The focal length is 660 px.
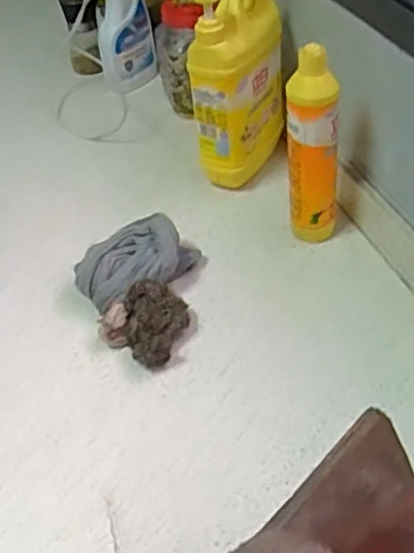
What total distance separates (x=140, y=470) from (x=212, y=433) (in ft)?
0.234

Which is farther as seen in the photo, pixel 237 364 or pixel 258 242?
pixel 258 242

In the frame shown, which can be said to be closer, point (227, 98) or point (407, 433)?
point (407, 433)

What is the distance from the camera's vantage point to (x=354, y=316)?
0.692m

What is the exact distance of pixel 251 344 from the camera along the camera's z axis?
684 millimetres

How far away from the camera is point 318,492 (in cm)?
35.4

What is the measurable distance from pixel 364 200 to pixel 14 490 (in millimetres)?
477

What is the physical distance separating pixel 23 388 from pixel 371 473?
406mm

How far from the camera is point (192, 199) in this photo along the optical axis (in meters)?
0.851

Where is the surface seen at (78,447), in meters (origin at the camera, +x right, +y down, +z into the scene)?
(-0.114, 0.152, 0.610)

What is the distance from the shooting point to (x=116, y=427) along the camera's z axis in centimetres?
62.5

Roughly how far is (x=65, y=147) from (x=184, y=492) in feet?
1.942

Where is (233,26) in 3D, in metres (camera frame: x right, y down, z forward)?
(0.030, -0.289, 0.747)

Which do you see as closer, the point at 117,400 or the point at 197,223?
the point at 117,400

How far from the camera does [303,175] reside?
719mm

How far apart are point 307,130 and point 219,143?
0.546 feet

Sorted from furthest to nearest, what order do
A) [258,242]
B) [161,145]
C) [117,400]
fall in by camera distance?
[161,145], [258,242], [117,400]

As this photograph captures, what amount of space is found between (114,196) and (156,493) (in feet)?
1.389

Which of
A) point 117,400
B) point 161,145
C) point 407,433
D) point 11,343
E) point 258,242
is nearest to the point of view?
point 407,433

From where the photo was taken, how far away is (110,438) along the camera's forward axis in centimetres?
61.6

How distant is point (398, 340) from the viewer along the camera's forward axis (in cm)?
66.3

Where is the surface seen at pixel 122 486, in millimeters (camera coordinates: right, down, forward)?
(-72, 177, 581)

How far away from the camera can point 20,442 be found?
618 mm
